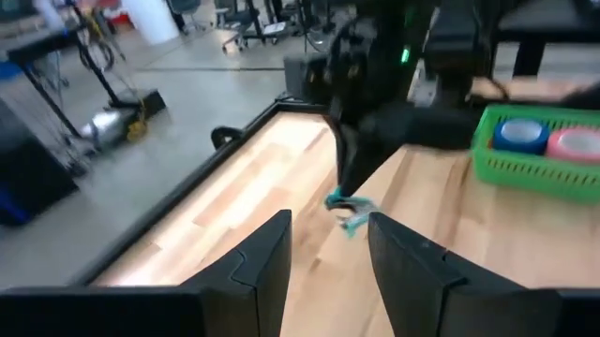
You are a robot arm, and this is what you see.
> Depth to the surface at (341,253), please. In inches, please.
Approximately 14.9 inches
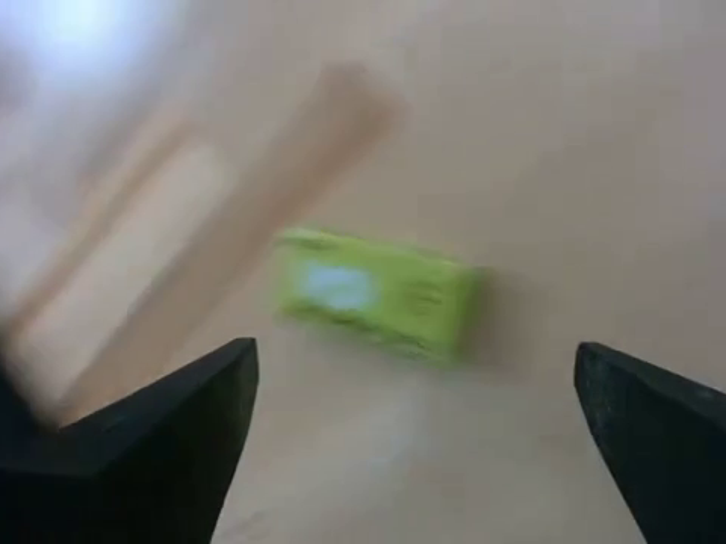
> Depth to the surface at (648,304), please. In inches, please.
Approximately 4.8 inches
